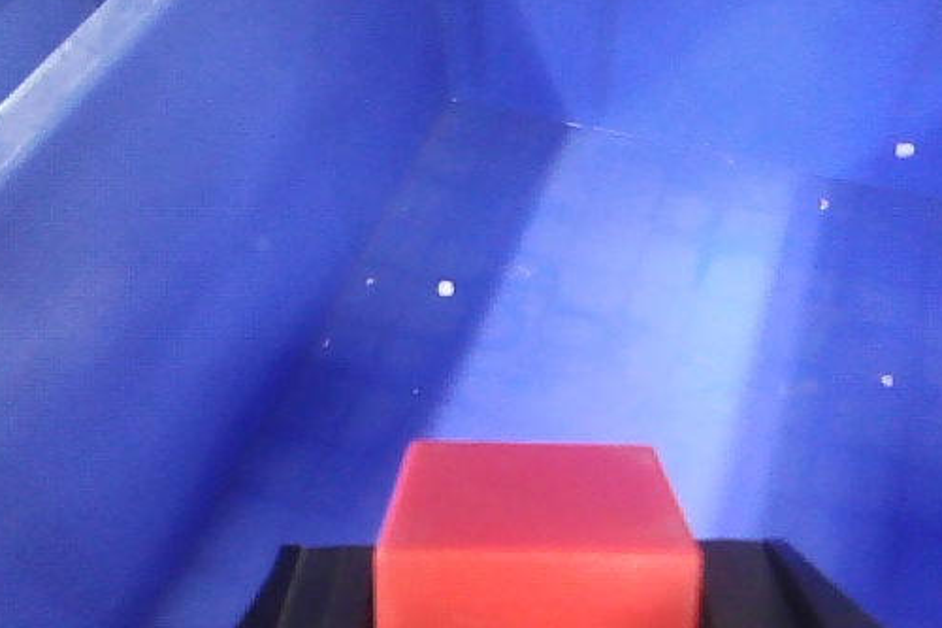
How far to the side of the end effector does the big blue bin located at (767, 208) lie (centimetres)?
Roughly 11.6 centimetres right for the big blue bin located at (767, 208).
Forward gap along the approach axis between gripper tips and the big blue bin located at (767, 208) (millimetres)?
It's 345 millimetres.
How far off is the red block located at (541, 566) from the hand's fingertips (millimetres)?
I'd put it at 25 millimetres.
